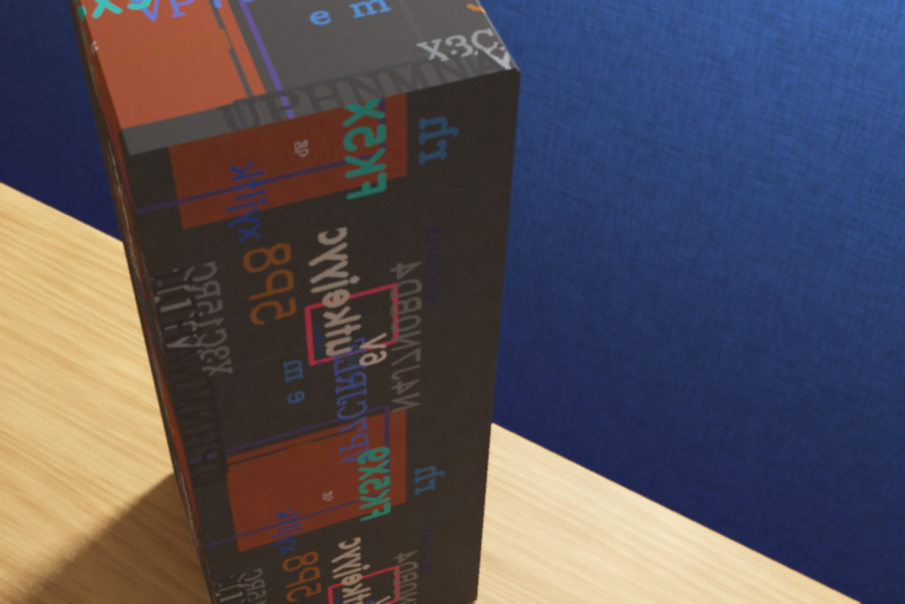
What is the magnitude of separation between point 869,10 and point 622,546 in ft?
1.185

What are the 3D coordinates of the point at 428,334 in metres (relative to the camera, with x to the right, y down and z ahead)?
(-0.005, 0.007, 0.307)

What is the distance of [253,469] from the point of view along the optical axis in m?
0.321

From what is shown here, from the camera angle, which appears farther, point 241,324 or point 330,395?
point 330,395

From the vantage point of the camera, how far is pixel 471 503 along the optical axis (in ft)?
1.206

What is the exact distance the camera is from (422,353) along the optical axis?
311mm

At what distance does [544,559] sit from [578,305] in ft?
1.740

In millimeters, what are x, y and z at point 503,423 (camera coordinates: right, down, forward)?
(39, 92, 1085)

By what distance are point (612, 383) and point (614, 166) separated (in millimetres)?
197

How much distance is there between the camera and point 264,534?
0.343 m

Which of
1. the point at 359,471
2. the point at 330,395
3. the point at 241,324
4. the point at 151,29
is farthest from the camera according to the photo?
the point at 359,471

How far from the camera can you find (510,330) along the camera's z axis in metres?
1.001

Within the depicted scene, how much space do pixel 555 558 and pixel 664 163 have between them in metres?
0.433

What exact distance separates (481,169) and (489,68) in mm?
23

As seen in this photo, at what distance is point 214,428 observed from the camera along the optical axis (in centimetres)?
30.5

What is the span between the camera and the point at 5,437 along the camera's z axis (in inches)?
17.41

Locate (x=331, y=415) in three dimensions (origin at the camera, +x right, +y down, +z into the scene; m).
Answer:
(-0.027, 0.025, 0.317)

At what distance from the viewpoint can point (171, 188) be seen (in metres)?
0.249

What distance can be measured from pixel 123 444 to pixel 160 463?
14 millimetres

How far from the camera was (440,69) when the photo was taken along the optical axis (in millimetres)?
257

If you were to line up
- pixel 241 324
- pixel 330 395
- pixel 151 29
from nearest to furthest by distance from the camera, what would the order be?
pixel 151 29
pixel 241 324
pixel 330 395

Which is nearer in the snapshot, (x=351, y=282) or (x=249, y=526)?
(x=351, y=282)
